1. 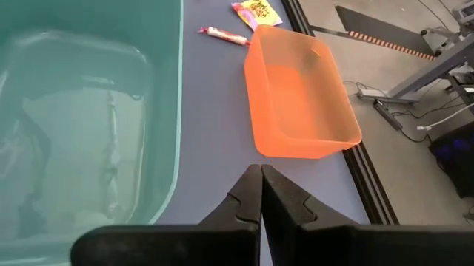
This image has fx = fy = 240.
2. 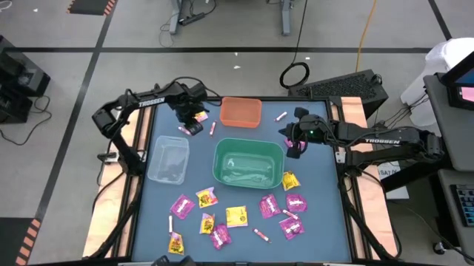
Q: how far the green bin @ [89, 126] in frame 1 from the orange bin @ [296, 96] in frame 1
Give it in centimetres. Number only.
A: 29.3
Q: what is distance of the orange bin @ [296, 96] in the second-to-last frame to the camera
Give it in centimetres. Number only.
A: 39.1
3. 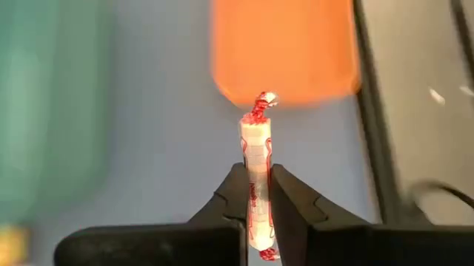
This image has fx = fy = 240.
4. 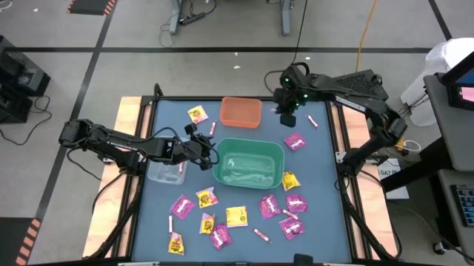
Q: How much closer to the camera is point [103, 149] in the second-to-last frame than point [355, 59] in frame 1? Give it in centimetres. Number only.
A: 190.5
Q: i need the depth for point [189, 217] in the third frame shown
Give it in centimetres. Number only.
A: 25.7
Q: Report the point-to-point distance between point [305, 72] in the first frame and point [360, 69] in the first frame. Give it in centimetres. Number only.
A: 201.3
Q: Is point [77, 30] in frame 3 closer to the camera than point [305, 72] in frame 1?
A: yes
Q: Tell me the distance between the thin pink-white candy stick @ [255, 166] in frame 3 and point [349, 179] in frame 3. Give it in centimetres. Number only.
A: 21.1
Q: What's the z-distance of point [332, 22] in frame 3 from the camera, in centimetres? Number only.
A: 26.5
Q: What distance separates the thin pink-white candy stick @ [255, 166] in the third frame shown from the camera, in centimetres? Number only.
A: 10.1
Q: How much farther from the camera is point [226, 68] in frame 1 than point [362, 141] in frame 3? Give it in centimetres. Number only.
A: 9.4
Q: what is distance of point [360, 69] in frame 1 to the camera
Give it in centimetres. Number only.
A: 210.9
